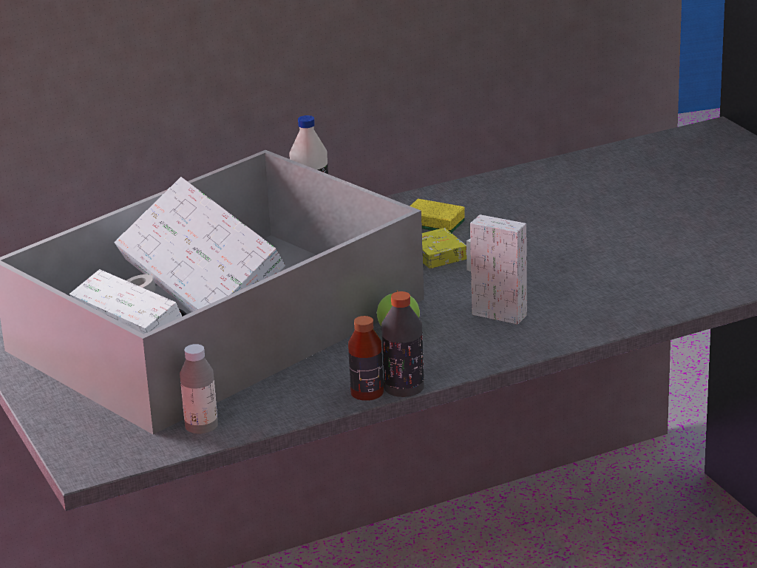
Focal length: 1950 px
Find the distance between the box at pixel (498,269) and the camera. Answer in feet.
10.7
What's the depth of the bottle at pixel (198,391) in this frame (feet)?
9.8
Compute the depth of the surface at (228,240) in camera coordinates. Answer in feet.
10.6
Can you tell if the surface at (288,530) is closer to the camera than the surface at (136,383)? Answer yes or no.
no
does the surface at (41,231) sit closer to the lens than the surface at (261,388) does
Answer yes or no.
no
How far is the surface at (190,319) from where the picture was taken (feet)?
9.9
